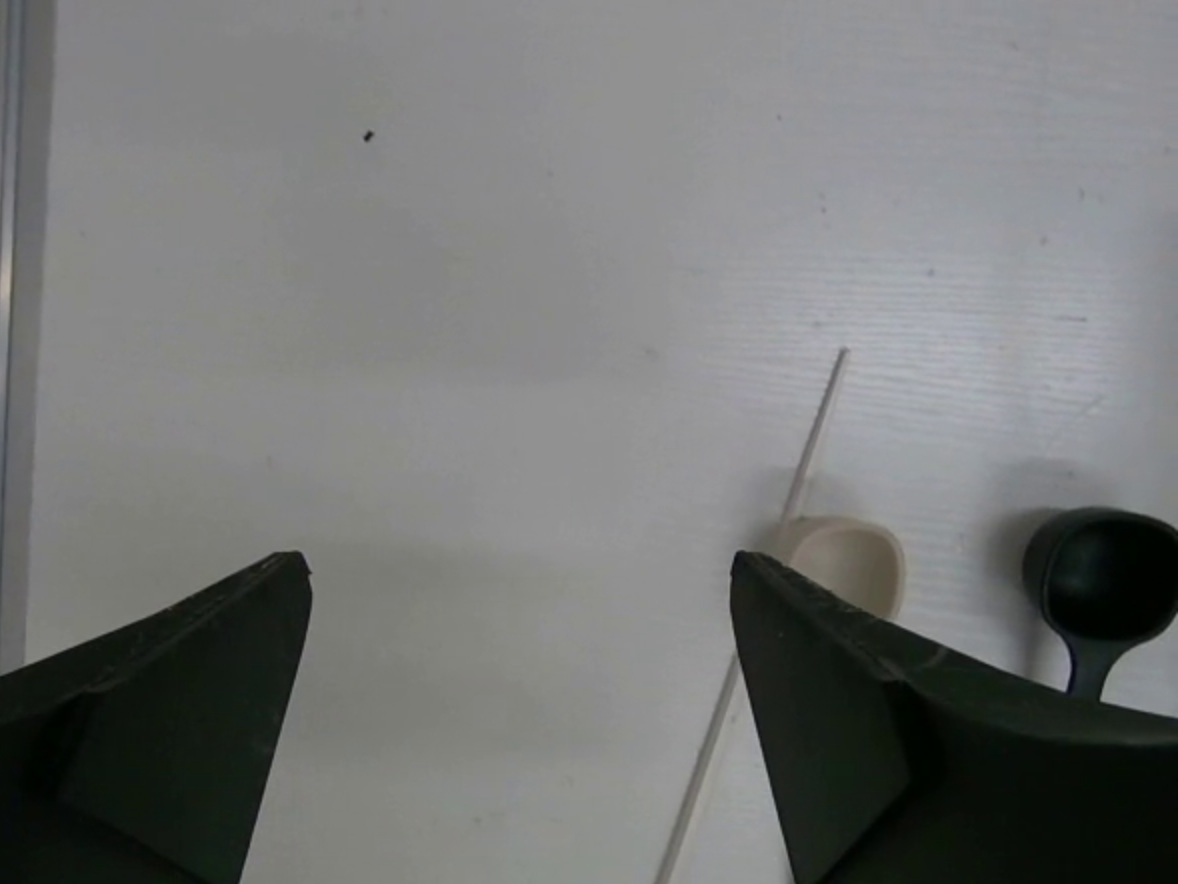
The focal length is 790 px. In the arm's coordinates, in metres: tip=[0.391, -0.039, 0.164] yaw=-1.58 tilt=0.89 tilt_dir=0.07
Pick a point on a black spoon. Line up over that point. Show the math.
Black spoon: at (1101, 567)
Going straight down, the gripper lands at: (567, 522)
Gap right in the picture ≈ 0.184 m
Gap up in the picture ≈ -0.015 m
Picture right, in the arm's axes = (cos(yaw), sin(yaw)) = (cos(-1.58), sin(-1.58)) = (-0.009, -1.000)
Picture up, in the arm's axes = (-sin(yaw), cos(yaw)) = (1.000, -0.009)
Move = gap right × picture right + gap up × picture up = 0.184 × (-0.009, -1.000) + (-0.015) × (1.000, -0.009) = (-0.017, -0.184) m
New position = tip + move = (0.391, -0.039) + (-0.017, -0.184) = (0.374, -0.223) m
Length of the move = √((-0.017)² + (-0.184)²) = 0.185 m
Already lined up (within 0.02 m)? 0.185 ≥ 0.02, so no
